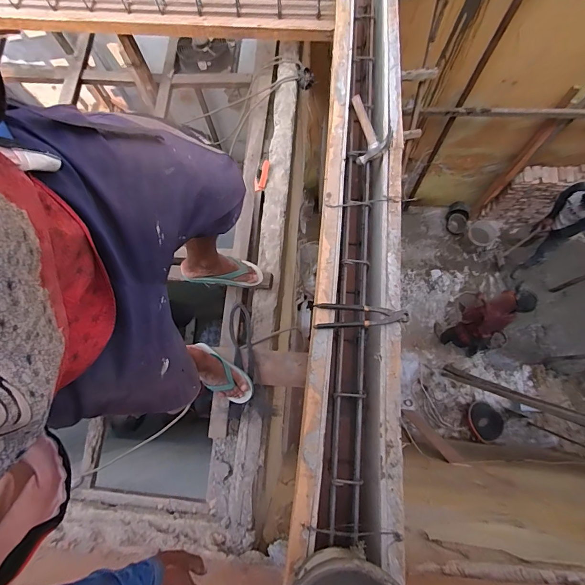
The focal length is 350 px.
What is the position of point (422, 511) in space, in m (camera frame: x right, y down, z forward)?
(0.604, 1.014, 1.626)

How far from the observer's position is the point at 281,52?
158.9 cm

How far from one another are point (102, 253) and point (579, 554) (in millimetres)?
1875

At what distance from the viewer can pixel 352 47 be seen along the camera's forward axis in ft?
3.464

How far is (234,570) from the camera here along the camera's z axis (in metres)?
0.906

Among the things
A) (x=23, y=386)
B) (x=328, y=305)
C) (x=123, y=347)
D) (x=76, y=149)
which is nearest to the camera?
(x=23, y=386)

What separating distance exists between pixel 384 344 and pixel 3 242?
71.9cm

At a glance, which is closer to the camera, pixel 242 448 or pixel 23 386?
pixel 23 386

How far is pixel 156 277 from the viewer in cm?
58.2

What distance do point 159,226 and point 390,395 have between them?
579mm

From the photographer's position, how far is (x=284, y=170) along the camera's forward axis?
1437mm

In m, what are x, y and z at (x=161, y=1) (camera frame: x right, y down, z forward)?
(-0.552, -1.225, 1.476)

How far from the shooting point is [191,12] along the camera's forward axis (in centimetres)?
150.0

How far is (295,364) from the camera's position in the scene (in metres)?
1.175

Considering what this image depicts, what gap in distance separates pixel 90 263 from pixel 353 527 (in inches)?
27.08

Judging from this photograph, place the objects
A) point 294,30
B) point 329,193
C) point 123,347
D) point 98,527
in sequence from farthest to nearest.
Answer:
point 294,30 > point 98,527 > point 329,193 > point 123,347

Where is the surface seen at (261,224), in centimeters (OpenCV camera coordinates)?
(-12.4, -27.4, 141.3)

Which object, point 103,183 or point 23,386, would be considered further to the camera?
point 103,183

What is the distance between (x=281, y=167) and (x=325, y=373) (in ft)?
3.141

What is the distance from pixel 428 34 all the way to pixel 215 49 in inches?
52.48

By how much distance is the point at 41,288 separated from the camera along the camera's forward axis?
0.921 feet

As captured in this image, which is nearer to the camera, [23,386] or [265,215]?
[23,386]

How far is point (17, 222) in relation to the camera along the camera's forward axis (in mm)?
255
